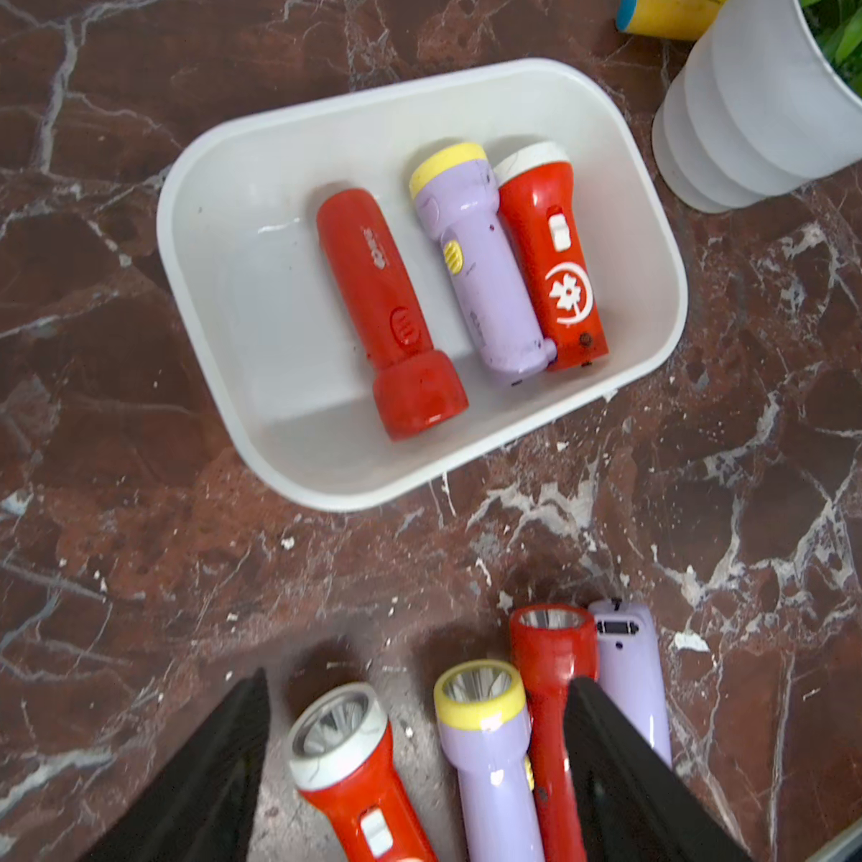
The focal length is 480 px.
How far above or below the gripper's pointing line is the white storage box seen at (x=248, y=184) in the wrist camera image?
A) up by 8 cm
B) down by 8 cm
A
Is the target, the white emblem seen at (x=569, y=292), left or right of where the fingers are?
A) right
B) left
A
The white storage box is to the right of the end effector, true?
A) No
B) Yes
A
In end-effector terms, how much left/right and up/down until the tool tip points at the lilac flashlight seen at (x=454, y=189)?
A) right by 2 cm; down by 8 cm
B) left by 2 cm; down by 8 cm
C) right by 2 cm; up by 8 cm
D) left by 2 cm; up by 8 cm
C
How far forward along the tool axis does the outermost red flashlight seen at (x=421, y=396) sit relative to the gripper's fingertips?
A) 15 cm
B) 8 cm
A
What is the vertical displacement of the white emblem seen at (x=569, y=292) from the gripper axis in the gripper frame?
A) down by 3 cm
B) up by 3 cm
B
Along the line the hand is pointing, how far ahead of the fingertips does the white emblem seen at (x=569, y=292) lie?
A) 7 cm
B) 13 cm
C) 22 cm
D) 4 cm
C
